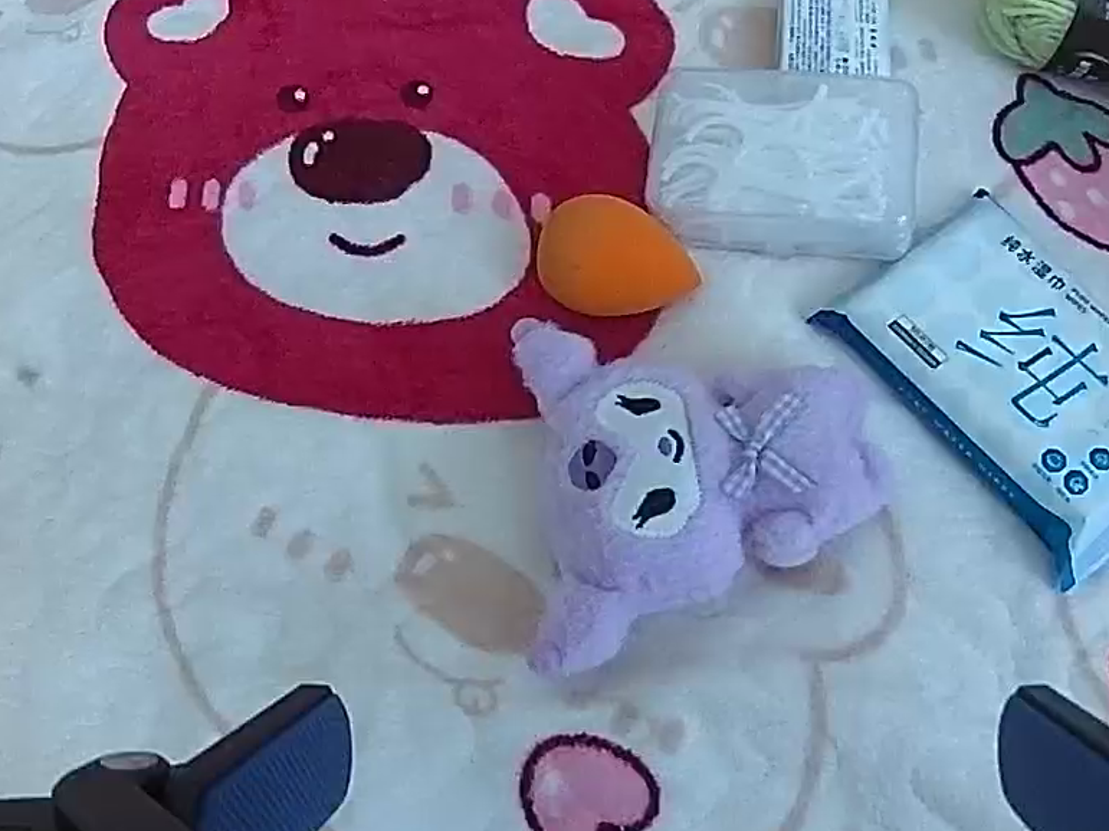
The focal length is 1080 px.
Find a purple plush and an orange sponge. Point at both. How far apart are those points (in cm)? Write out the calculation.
Purple plush: at (683, 498), depth ≈ 29.7 cm
Orange sponge: at (610, 256), depth ≈ 33.8 cm
Gap across the image ≈ 7.8 cm
Depth gap = 33.8 - 29.7 = 4.1 cm
Total distance = √(gap across the image² + depth gap²) = √(7.8² + 4.1²) = 8.8 cm
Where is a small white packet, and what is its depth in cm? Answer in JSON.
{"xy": [836, 3], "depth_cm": 38.1}
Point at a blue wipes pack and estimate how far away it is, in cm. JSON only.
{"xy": [1019, 381], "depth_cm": 32.7}
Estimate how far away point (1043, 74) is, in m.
0.391
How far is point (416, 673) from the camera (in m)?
0.302
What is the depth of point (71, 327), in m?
0.349
